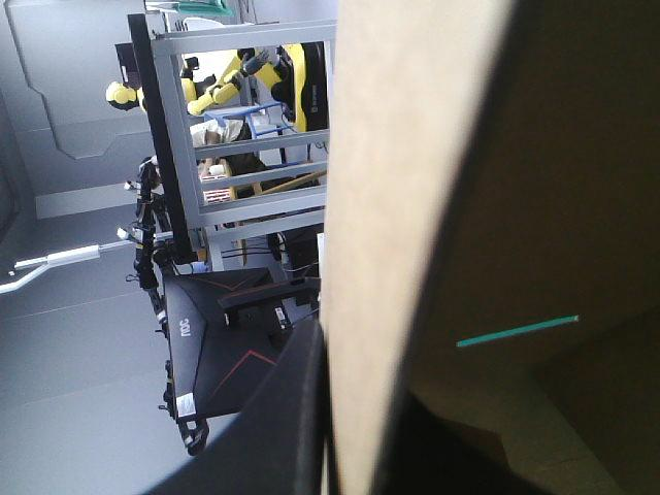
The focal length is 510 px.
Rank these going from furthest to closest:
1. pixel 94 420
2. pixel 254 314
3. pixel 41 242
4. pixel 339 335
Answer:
pixel 41 242, pixel 94 420, pixel 254 314, pixel 339 335

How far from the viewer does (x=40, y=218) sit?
469.1cm

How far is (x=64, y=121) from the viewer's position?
471.1 cm

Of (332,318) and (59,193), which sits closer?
(332,318)

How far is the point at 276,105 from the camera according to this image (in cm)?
364.6

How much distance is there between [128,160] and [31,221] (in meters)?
1.00

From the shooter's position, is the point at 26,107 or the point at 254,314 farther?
the point at 26,107

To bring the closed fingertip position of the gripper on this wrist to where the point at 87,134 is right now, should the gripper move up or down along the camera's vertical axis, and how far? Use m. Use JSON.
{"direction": "up", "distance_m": 0.851}

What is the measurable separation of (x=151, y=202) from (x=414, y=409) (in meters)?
2.14

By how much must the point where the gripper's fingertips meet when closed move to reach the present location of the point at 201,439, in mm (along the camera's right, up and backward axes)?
(-517, -873, -2013)

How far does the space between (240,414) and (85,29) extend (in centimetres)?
525.9

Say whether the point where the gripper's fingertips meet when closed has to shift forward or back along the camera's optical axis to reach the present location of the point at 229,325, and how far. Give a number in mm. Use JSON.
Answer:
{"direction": "forward", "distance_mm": 1448}

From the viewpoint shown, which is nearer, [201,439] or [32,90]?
[201,439]

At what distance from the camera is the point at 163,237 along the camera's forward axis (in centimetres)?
193.0

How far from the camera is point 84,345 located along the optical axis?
337.0cm

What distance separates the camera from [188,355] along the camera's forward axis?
1468 millimetres

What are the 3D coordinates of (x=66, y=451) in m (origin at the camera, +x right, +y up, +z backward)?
(-1.364, -1.207, -2.712)

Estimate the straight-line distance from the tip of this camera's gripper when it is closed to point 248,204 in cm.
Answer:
183.5

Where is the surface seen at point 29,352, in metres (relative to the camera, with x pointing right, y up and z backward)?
(-1.918, -0.843, -3.335)

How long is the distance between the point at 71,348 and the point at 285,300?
88.52 inches

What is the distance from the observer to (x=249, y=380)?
1.39m

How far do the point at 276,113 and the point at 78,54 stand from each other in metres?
2.21

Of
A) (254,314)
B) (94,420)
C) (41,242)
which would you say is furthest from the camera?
(41,242)

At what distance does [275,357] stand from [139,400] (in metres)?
1.89

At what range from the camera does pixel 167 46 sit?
5.204 feet

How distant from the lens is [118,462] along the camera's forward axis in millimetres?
2648

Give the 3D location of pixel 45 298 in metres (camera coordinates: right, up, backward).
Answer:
(-2.065, -0.565, -3.799)
